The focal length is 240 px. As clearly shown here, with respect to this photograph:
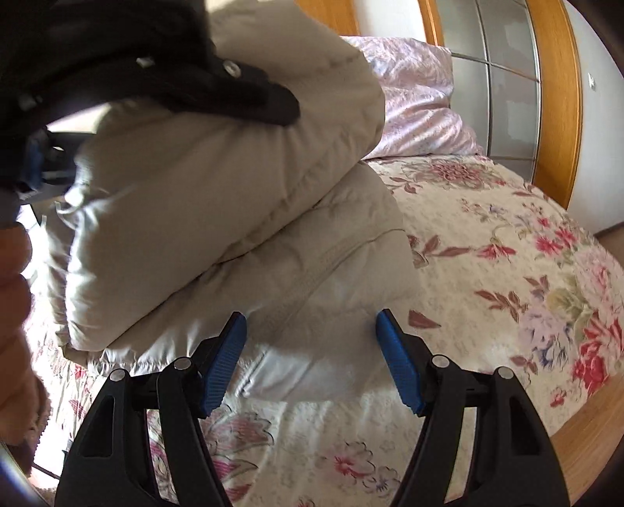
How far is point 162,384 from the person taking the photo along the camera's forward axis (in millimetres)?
58

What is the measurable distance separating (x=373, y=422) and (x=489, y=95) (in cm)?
134.6

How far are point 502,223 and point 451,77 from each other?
0.473 m

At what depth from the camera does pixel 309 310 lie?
11.4cm

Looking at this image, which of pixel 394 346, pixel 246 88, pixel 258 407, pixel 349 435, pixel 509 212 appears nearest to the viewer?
pixel 246 88

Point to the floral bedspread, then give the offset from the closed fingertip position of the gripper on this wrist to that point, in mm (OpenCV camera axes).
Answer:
(507, 273), offset (186, -17, 43)

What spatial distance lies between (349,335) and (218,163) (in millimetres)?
100

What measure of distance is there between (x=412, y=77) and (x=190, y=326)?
608 mm

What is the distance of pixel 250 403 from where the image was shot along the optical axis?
0.134 m

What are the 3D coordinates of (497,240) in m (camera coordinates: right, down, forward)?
(0.210, -0.015, 0.210)

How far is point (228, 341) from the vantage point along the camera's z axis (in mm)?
91

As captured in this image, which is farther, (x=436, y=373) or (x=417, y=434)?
(x=417, y=434)

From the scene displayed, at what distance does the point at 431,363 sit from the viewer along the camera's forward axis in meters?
0.070

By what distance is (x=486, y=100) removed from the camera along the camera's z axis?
2.470 feet

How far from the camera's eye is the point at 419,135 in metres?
0.416

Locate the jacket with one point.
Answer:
(218,203)

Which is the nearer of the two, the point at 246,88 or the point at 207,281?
the point at 246,88

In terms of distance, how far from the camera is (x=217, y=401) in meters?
0.071

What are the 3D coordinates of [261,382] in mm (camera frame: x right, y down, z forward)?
(-28, 75, 123)
